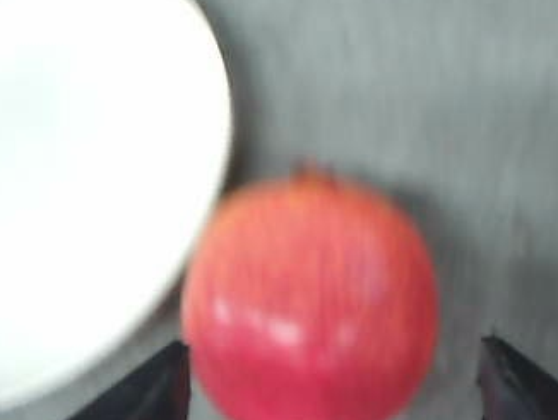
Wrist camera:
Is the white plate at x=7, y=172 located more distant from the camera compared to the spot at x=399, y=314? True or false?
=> true
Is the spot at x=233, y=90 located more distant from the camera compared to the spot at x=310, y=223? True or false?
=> true
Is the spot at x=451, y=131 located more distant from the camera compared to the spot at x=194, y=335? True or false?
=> true
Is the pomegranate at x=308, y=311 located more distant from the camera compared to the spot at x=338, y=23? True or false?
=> false
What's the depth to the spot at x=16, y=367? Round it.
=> roughly 12 inches
